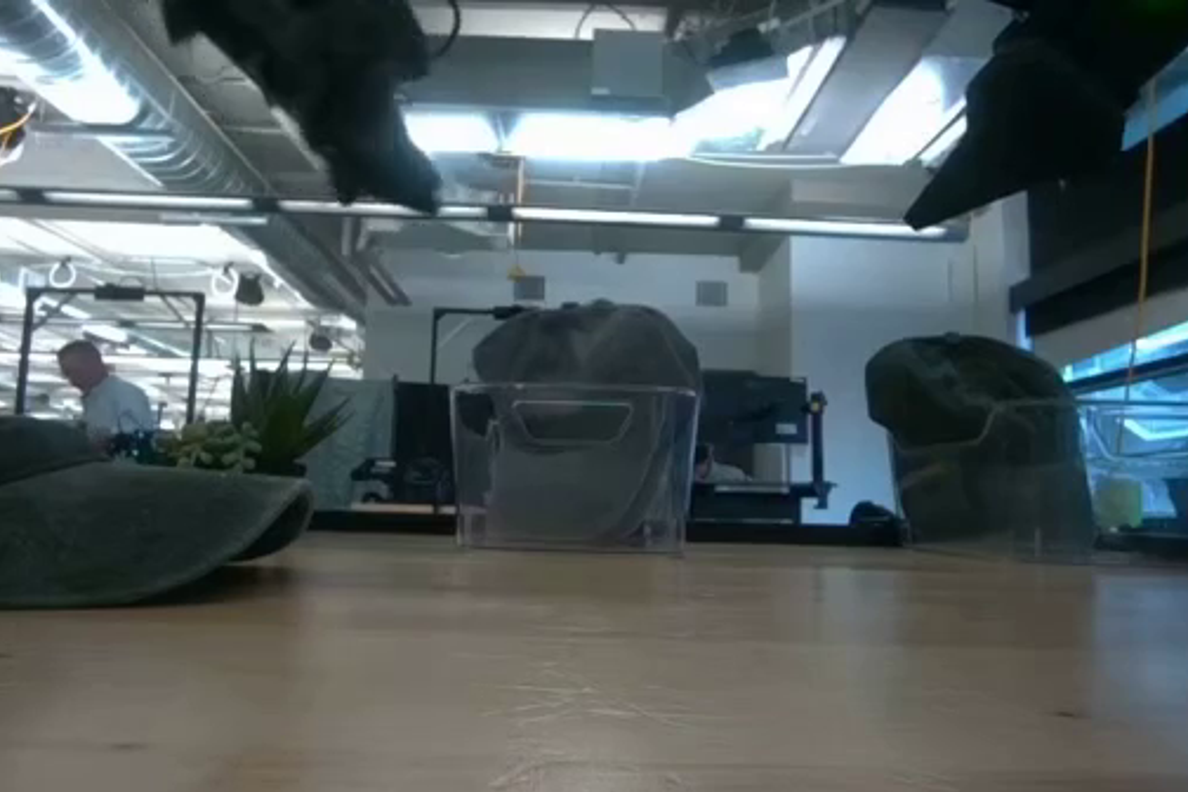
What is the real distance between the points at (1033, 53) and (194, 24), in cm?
50.9
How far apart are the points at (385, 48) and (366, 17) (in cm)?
8.4
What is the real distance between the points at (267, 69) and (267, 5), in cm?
4.1
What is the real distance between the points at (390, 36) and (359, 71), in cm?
5.7
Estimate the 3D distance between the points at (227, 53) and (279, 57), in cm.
4.7
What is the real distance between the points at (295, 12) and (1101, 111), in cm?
47.5
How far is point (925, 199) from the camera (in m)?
0.394
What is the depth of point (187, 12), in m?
0.512
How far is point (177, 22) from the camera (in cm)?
51.2
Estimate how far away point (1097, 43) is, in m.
0.330
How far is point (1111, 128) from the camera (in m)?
0.291
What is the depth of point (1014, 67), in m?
0.296
